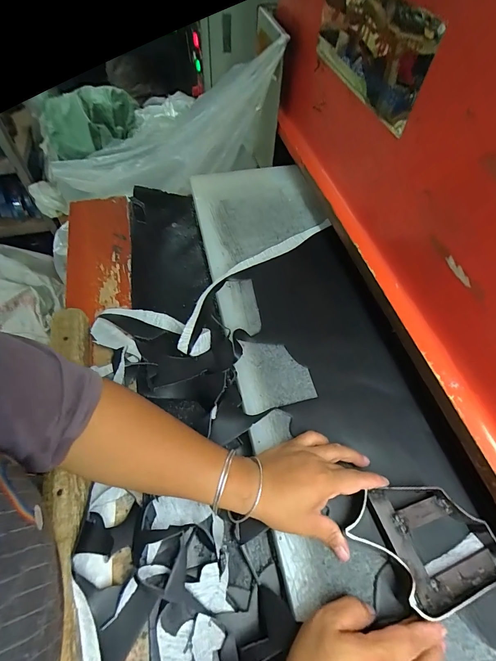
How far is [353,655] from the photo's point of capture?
25.6cm

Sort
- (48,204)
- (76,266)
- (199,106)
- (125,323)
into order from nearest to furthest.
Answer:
(125,323)
(76,266)
(199,106)
(48,204)

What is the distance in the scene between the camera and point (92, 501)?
349 millimetres

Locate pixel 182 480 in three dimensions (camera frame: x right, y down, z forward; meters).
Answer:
(-0.064, 0.148, 0.312)

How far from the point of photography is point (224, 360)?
0.442 m

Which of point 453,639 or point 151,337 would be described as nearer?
point 453,639

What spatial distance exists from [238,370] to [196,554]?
0.715 ft

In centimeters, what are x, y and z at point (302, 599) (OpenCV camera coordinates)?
(5.4, 26.6, 31.5)

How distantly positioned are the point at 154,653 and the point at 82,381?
26.6 centimetres

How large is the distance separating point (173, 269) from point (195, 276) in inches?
1.72

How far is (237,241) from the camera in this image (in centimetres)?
56.2

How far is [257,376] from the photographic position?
0.440 meters

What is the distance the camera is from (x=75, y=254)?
554 mm

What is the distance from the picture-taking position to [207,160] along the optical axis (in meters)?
0.642

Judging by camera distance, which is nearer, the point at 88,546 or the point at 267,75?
the point at 88,546

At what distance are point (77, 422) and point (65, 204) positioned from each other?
103.2 centimetres

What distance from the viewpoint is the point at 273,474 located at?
1.077 feet

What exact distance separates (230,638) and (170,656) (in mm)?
59

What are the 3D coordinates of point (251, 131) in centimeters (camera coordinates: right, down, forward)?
(0.7, -41.2, 65.7)

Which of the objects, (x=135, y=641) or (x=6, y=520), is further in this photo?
(x=135, y=641)

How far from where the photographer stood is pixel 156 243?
58.6 centimetres

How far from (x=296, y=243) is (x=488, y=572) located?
0.496m

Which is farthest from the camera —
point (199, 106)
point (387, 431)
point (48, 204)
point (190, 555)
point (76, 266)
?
point (48, 204)
